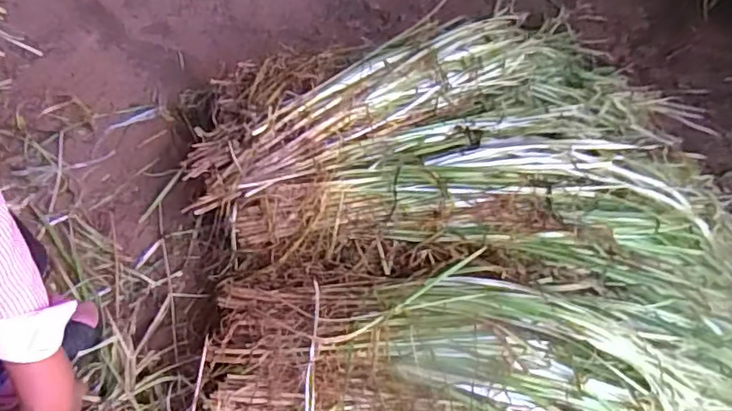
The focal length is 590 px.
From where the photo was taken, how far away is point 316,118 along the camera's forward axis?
809mm

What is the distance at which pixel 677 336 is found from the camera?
684 mm

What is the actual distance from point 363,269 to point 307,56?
36.2 cm

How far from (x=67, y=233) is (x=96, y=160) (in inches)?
5.38

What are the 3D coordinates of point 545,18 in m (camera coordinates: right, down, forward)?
(0.328, -0.343, 1.165)

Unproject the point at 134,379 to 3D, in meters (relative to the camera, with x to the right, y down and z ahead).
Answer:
(-0.283, 0.212, 0.677)

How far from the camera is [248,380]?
635 millimetres

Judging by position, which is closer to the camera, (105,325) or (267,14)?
(105,325)

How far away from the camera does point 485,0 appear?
1227 millimetres

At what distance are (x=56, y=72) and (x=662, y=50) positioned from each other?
42.43 inches

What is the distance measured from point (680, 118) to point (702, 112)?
0.165 feet

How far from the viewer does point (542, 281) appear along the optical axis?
698 millimetres

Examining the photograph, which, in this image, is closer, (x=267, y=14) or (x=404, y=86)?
(x=404, y=86)

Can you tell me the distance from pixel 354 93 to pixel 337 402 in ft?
1.367

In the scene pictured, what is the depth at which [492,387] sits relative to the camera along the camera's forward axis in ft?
2.067

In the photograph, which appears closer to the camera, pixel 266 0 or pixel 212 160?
pixel 212 160

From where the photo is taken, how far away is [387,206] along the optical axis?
0.758m

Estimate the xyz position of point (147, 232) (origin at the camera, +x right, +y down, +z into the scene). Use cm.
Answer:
(-31.8, 3.9, 82.5)

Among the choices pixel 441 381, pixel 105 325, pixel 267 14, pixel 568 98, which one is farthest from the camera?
pixel 267 14

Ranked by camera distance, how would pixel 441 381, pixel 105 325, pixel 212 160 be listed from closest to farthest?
pixel 441 381, pixel 105 325, pixel 212 160

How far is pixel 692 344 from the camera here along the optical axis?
68.5 cm

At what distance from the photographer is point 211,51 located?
109.7cm

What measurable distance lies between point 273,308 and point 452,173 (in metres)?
0.279
